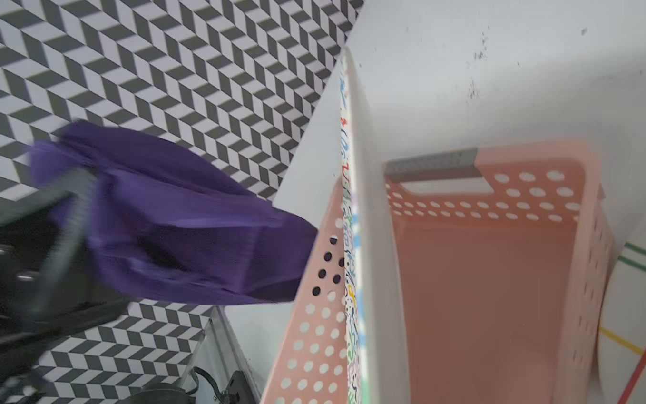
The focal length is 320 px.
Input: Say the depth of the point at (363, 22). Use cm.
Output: 58.7
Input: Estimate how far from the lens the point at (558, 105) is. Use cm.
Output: 22.8
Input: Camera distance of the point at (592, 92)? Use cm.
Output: 21.1
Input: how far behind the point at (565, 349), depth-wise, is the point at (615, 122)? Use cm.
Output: 8.3
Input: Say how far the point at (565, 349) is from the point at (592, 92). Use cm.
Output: 19.4
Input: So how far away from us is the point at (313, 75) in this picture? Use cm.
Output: 63.7
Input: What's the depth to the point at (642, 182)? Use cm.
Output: 16.4
